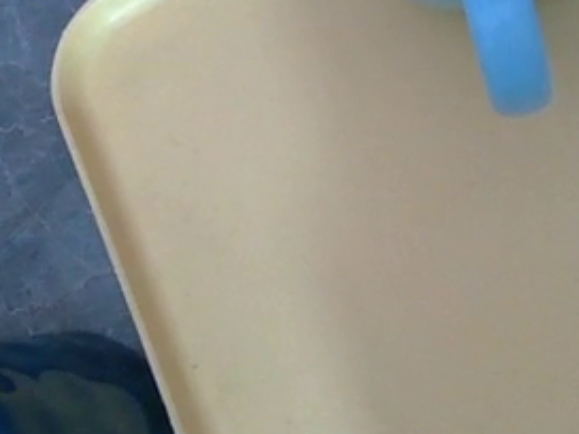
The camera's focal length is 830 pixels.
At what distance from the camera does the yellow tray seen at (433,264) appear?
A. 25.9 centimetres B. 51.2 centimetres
A
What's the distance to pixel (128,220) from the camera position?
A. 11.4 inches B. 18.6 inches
A
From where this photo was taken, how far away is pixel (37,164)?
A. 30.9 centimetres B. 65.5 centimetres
A
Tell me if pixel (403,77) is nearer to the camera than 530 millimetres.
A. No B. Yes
B
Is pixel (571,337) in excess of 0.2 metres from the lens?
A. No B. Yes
B
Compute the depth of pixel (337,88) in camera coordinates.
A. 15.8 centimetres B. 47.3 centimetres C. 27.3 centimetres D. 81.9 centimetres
C
